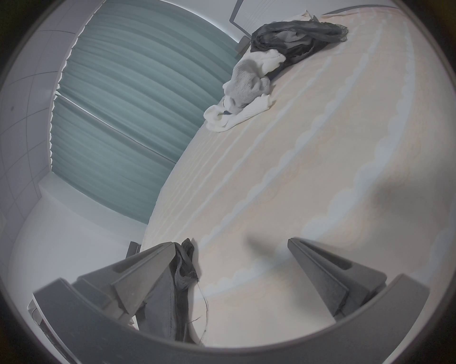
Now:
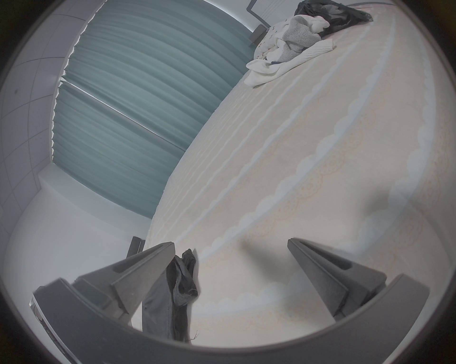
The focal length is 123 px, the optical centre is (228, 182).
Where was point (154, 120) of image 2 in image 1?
[145, 134]
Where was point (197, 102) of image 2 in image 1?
[184, 116]
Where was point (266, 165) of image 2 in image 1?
[188, 234]
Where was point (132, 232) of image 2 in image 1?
[129, 237]
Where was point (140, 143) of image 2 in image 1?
[133, 155]
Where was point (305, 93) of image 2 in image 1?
[220, 180]
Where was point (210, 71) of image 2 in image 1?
[196, 85]
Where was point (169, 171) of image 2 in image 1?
[161, 181]
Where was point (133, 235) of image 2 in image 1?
[130, 240]
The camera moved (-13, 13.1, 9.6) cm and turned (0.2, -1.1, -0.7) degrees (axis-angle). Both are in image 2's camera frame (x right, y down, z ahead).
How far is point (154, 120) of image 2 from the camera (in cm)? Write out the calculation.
Match in image 1: (145, 134)
Lens distortion: too large to triangulate
Estimated depth ≈ 125.8 cm
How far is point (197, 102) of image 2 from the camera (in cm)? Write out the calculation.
Match in image 1: (184, 116)
Lens distortion: too large to triangulate
Estimated depth ≈ 124.4 cm
